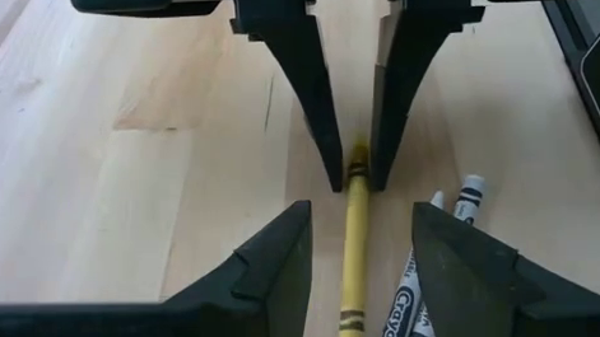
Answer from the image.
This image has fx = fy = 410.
<question>Does dragging the white crayon near (408,291) rightward take it away from the middle of the image?</question>
<answer>yes</answer>
<question>Would the white crayon near (408,291) get closer to the centre if the camera's view shifted left?</question>
<answer>no</answer>
